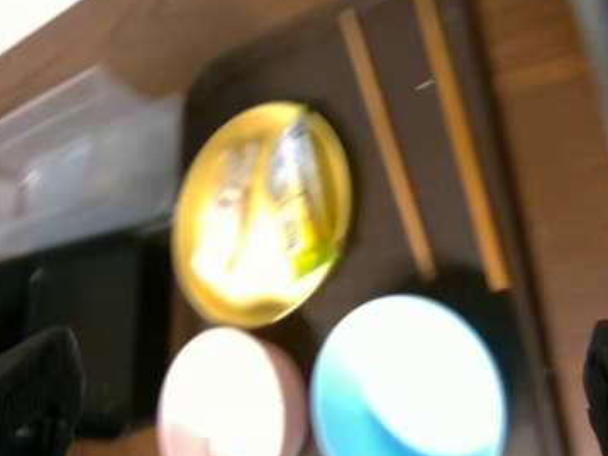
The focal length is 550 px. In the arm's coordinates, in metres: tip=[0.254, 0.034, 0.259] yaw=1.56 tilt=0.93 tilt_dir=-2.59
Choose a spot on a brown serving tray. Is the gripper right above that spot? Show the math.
Brown serving tray: at (295, 65)
Spot straight below the gripper: (605, 359)
Error right in the picture: about -0.218 m
Error up in the picture: about 0.246 m
Picture right, in the arm's axes = (cos(yaw), sin(yaw)) = (cos(1.56), sin(1.56)) = (0.011, 1.000)
Picture up, in the arm's axes = (-sin(yaw), cos(yaw)) = (-1.000, 0.011)
Move = error right * picture right + error up * picture up = -0.218 * (0.011, 1.000) + 0.246 * (-1.000, 0.011) = (-0.248, -0.215) m
Target = tip + move = (0.254, 0.034) + (-0.248, -0.215) = (0.006, -0.181) m
Distance to move = sqrt((-0.248)^2 + (-0.215)^2) = 0.328 m
Lined up (within 0.02 m)? 0.328 >= 0.02, so no
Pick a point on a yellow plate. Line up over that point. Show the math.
Yellow plate: at (249, 311)
Spot straight below the gripper: (605, 359)
Error right in the picture: about -0.257 m
Error up in the picture: about 0.034 m
Picture right, in the arm's axes = (cos(yaw), sin(yaw)) = (cos(1.56), sin(1.56)) = (0.011, 1.000)
Picture up, in the arm's axes = (-sin(yaw), cos(yaw)) = (-1.000, 0.011)
Move = error right * picture right + error up * picture up = -0.257 * (0.011, 1.000) + 0.034 * (-1.000, 0.011) = (-0.037, -0.257) m
Target = tip + move = (0.254, 0.034) + (-0.037, -0.257) = (0.217, -0.223) m
Distance to move = sqrt((-0.037)^2 + (-0.257)^2) = 0.260 m
Lined up before the move (within 0.02 m)? 0.260 >= 0.02, so no
